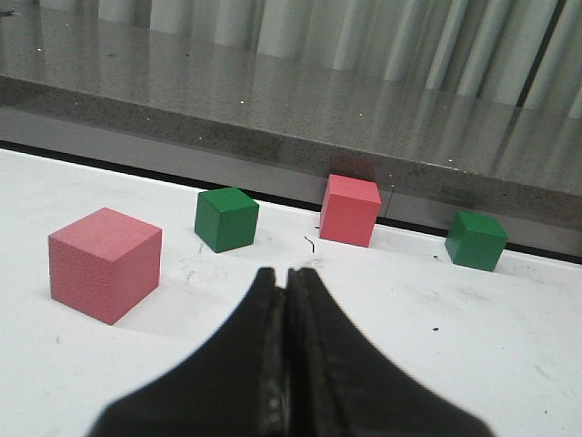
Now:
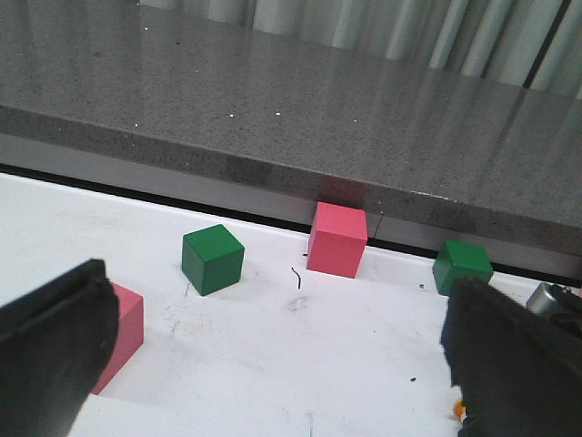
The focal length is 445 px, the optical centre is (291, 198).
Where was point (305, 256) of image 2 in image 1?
[316, 228]
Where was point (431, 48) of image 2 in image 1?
[427, 70]
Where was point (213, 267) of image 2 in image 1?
[227, 221]
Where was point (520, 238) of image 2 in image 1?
[531, 210]
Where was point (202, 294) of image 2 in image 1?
[216, 251]
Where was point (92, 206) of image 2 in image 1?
[103, 179]
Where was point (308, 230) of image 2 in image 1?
[318, 208]
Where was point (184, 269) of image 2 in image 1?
[197, 230]
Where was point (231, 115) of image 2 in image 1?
[241, 102]
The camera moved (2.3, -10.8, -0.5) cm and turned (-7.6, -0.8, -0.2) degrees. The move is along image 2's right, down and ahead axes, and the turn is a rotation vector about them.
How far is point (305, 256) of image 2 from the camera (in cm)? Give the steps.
Match in image 1: (316, 228)
Lens distortion: small
Corrected for the turn = (316, 228) rotated by (7.6, 0.8, 0.2) degrees = (322, 169)
Disparity in y = 169 - 256 = -87 px
Pixels from centre = 169 - 198 = -29 px
Depth = (focal length · move down - pixels from centre · move ahead) / disparity = (445 · (-10.8) - (-29) · (-0.5)) / (-87) = (-4806 - 14.5) / (-87) = -4820.5 / (-87) = 55.4 cm
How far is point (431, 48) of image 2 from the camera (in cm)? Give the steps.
Match in image 1: (427, 70)
Lens distortion: small
Corrected for the turn = (427, 70) rotated by (7.6, 0.8, 0.2) degrees = (441, 3)
Disparity in y = 3 - 48 = -45 px
Pixels from centre = 3 - 198 = -195 px
Depth = (focal length · move down - pixels from centre · move ahead) / disparity = (445 · (-10.8) - (-195) · (-0.5)) / (-45) = (-4806 - 97.5) / (-45) = -4903.5 / (-45) = 109.0 cm
